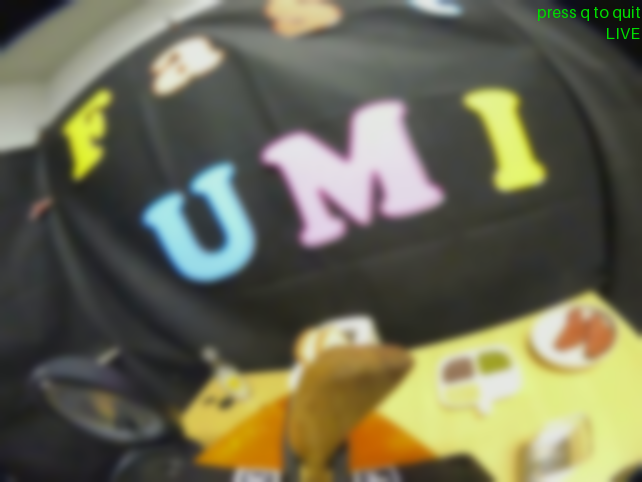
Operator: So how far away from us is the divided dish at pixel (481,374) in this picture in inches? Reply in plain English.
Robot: The camera is separated from the divided dish at pixel (481,374) by 16.4 inches.
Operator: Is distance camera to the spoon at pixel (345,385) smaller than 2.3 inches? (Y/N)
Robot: N
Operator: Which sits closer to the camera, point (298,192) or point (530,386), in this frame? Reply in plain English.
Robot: Of point (298,192) and point (530,386), the camera is closer to point (530,386).
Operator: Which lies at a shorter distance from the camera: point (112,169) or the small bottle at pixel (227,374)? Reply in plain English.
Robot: Of the small bottle at pixel (227,374) and point (112,169), the one nearer the lens is the small bottle at pixel (227,374).
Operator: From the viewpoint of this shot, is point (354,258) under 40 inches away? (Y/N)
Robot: Y
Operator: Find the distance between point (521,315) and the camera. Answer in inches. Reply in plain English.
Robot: Point (521,315) is at a depth of 25.6 inches.
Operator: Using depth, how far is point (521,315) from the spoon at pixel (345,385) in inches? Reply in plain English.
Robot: The vector from point (521,315) to the spoon at pixel (345,385) has a length of 33.4 inches.
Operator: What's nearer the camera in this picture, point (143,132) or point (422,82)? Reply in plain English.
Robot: Between point (143,132) and point (422,82), the one more in the foreground is point (422,82).
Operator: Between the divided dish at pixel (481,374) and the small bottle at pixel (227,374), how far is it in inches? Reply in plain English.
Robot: The straight-line distance between the small bottle at pixel (227,374) and the divided dish at pixel (481,374) is 22.7 inches.
